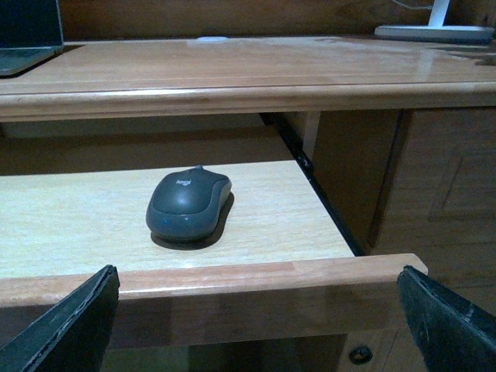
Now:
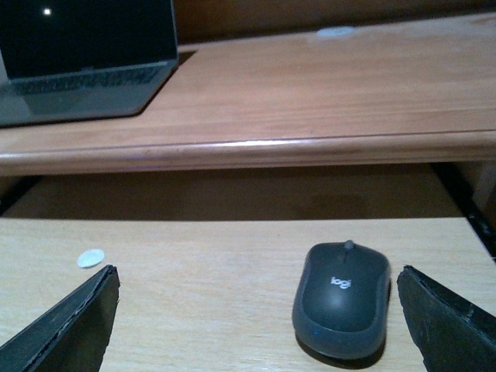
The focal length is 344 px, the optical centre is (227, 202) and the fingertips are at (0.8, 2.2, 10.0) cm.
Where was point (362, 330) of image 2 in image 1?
[200, 211]
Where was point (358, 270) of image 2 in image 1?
[199, 176]
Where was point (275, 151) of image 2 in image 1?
[139, 99]
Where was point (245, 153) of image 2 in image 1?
[114, 101]
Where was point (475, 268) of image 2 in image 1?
[295, 186]
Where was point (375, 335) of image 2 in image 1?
[210, 217]
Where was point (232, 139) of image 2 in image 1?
[102, 89]
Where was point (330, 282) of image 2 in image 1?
[175, 183]
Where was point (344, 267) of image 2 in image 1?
[188, 174]
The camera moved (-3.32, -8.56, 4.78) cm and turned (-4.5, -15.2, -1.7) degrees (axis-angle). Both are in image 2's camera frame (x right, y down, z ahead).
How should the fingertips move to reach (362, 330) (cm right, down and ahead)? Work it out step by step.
Same point in image 1: (200, 211)
Lens distortion: small
Without the rotation = (200, 211) rotated by (4.5, 15.2, 1.7) degrees = (292, 184)
Shift in y = 184 − 330 = -146 px
Pixels from centre = 184 − 202 = -18 px
Depth = (focal length × move down − pixels from centre × move ahead) / shift = (344 × (-8.56) − (-18) × 4.78) / (-146) = (-2944.64 − (-86.04)) / (-146) = -2858.6 / (-146) = 19.6 cm
Right of the camera = (x − centre x) × depth / focal length = (362 − 227) × 19.6 / 344 = 7.7 cm
Down from the camera = (y − centre y) × depth / focal length = (330 − 202) × 19.6 / 344 = 7.3 cm
Offset = (right, down, depth) − fingertips = (7.7, 7.3, 19.6) − (0.8, 2.2, 10.0) = (6.9, 5.1, 9.6) cm
Would the fingertips close on that exact spot? no
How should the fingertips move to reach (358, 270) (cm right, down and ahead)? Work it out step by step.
Same point in image 1: (199, 176)
Lens distortion: small
Without the rotation = (199, 176) rotated by (4.5, 15.2, 1.7) degrees = (292, 148)
Shift in y = 148 − 270 = -122 px
Pixels from centre = 148 − 202 = -54 px
Depth = (focal length × move down − pixels from centre × move ahead) / shift = (344 × (-8.56) − (-54) × 4.78) / (-122) = (-2944.64 − (-258.12)) / (-122) = -2686.52 / (-122) = 22.0 cm
Right of the camera = (x − centre x) × depth / focal length = (358 − 227) × 22.0 / 344 = 8.4 cm
Down from the camera = (y − centre y) × depth / focal length = (270 − 202) × 22.0 / 344 = 4.3 cm
Offset = (right, down, depth) − fingertips = (8.4, 4.3, 22.0) − (0.8, 2.2, 10.0) = (7.6, 2.1, 12.0) cm
Would the fingertips close on that exact spot? no
